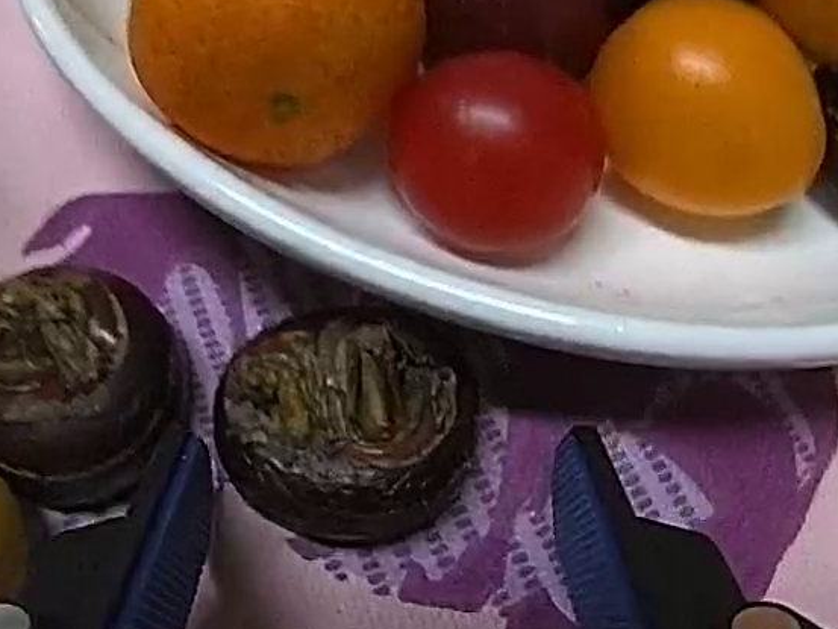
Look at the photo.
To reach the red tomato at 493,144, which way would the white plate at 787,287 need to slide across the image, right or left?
left

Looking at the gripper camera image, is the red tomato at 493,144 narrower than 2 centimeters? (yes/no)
no

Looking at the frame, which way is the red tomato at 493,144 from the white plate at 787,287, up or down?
up

